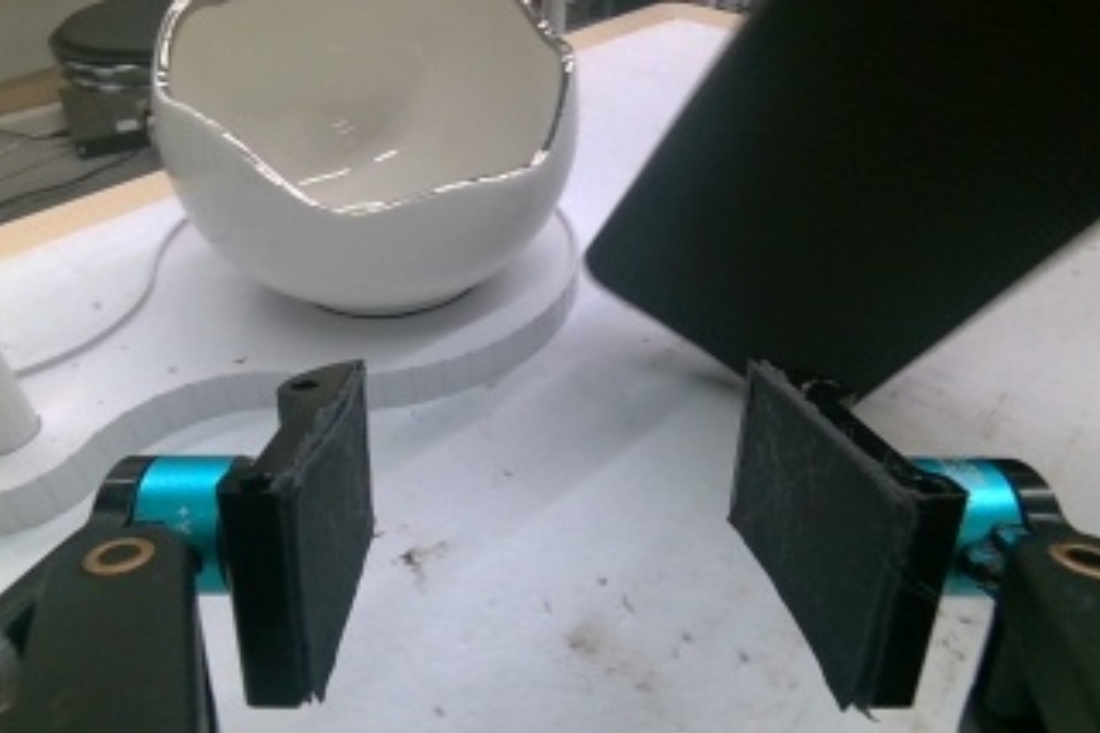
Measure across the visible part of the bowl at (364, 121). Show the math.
Physical size ≈ 12.4 cm
Edge pixels: (162, 157), (570, 157)
Apparent size = 570 - 162 = 408 px
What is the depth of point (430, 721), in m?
0.171
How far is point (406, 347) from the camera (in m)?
0.252
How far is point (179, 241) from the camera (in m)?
0.309
